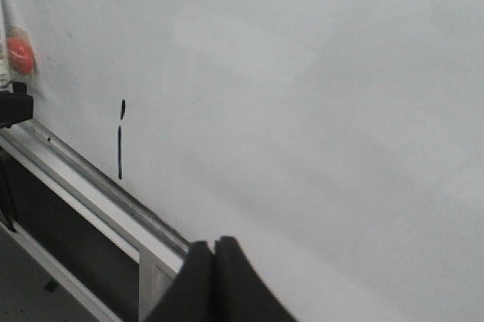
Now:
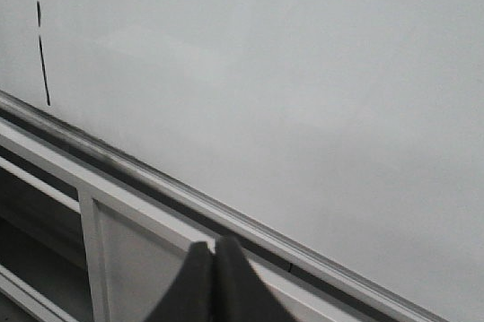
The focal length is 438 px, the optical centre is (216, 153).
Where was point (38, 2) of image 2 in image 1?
[123, 100]
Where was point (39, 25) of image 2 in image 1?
[122, 118]
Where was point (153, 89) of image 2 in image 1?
[247, 220]
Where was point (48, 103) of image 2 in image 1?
[120, 177]
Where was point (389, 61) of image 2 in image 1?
out of view
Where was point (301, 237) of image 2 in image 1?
out of view
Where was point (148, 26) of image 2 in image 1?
[256, 173]
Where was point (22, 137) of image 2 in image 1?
[85, 188]
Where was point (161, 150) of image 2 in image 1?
hidden
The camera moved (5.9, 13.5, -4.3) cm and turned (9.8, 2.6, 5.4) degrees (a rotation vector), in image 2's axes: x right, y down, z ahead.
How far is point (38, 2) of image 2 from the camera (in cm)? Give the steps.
Same point in image 1: (123, 100)
Lens distortion: small
With the camera's turn undone = (123, 100) rotated by (-9.8, -2.6, -5.4) degrees = (101, 185)
Shift in y = 185 − 2 = 183 px
Pixels from centre = 185 − 153 = 32 px
Depth = (focal length × move down − pixels from centre × move ahead) ÷ shift = (438 × 13.5 − 32 × (-4.3)) ÷ 183 = (5913 − (-137.6)) ÷ 183 = 6050.6 ÷ 183 = 33.1 cm
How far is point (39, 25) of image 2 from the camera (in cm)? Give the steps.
Same point in image 1: (122, 118)
Lens distortion: small
With the camera's turn undone = (122, 118) rotated by (-9.8, -2.6, -5.4) degrees = (101, 203)
Shift in y = 203 − 25 = 178 px
Pixels from centre = 203 − 153 = 50 px
Depth = (focal length × move down − pixels from centre × move ahead) ÷ shift = (438 × 13.5 − 50 × (-4.3)) ÷ 178 = (5913 − (-215)) ÷ 178 = 6128 ÷ 178 = 34.4 cm
